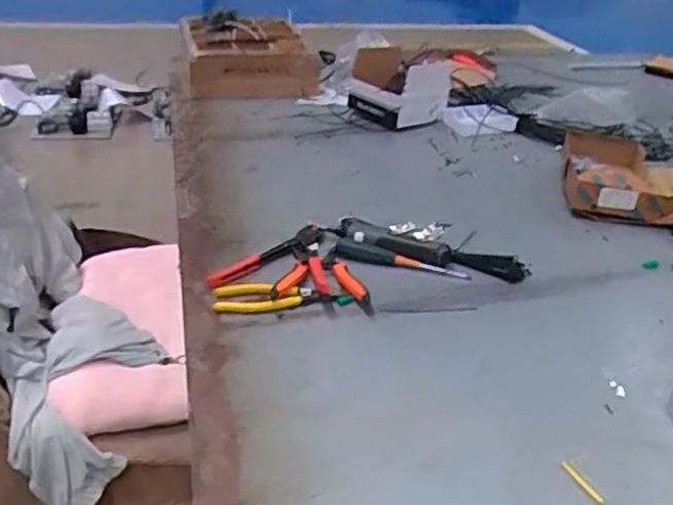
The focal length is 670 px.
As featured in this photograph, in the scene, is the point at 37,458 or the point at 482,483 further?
the point at 37,458

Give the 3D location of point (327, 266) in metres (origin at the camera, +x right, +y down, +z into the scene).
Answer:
(-0.012, 0.018, 0.892)

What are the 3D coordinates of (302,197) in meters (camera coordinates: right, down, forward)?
(-0.054, -0.088, 1.086)

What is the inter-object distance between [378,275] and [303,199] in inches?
10.22

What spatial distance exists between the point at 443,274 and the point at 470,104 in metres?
0.682

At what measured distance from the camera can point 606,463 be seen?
0.617m

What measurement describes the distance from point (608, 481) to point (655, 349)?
229 millimetres

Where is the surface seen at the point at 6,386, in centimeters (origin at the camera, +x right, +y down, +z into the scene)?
(-40.6, 16.6, 85.3)

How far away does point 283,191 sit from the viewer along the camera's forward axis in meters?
1.089

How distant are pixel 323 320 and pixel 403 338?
103mm

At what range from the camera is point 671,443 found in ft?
2.116

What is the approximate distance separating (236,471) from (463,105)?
3.461 ft

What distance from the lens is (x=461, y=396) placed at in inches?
26.61

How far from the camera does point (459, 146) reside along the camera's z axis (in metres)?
1.283

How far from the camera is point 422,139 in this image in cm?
130.7

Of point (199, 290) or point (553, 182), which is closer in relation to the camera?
point (199, 290)

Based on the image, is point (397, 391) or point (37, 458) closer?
point (397, 391)

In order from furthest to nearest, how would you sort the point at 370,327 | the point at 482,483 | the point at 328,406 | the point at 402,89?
the point at 402,89 > the point at 370,327 > the point at 328,406 > the point at 482,483

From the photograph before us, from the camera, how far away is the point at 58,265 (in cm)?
103.7

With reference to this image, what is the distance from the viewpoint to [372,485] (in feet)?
1.923

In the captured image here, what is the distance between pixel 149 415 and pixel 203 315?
171 millimetres

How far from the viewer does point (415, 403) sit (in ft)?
2.181

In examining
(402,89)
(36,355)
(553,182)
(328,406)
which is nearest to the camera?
(328,406)
